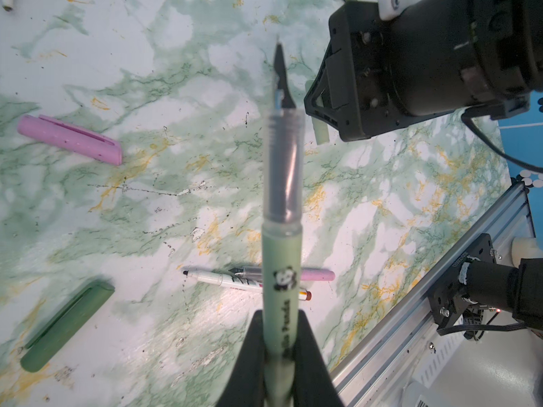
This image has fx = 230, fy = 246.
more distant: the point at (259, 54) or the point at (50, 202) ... The point at (259, 54)
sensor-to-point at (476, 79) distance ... 93 mm
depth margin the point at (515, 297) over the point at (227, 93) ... 99 mm
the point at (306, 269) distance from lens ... 257 mm
